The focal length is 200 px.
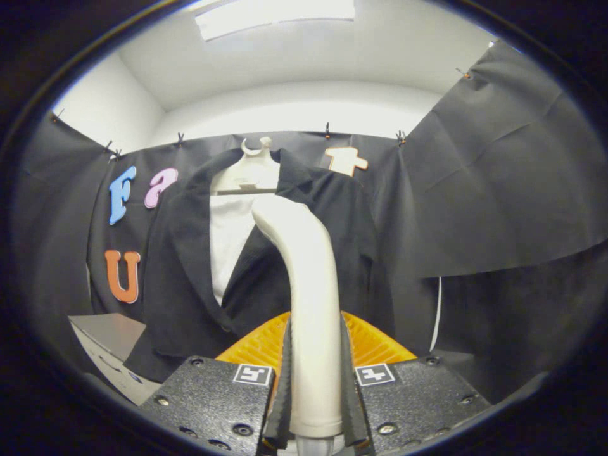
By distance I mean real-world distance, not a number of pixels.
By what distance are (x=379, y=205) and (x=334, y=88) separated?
129.7 centimetres

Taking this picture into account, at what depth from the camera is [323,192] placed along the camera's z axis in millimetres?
321

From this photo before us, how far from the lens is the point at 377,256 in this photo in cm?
28.1

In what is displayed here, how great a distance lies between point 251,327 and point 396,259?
673 millimetres

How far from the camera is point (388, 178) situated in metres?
0.821

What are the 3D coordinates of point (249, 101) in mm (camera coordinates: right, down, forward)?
(-451, -1139, 1266)

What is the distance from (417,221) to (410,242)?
103mm

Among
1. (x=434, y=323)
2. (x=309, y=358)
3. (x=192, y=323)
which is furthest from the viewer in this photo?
(x=434, y=323)

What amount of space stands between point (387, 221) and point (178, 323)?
798mm

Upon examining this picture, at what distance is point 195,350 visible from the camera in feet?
0.679

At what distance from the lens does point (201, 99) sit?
1360 mm

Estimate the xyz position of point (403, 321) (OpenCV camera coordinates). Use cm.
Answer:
(37.4, 41.5, 63.8)

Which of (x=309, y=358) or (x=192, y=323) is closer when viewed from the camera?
(x=309, y=358)

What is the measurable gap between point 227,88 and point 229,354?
6.832 ft

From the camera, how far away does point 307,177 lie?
0.329m

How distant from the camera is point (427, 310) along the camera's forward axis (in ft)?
2.088

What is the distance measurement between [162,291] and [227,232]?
15.7cm

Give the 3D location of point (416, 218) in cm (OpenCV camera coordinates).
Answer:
(45.9, -4.8, 74.8)

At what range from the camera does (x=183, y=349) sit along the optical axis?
0.205m

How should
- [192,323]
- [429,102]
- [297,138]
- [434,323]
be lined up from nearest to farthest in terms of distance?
1. [192,323]
2. [434,323]
3. [297,138]
4. [429,102]

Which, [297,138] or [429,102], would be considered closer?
[297,138]

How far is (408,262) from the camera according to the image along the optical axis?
725 mm

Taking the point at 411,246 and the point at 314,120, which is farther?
the point at 314,120
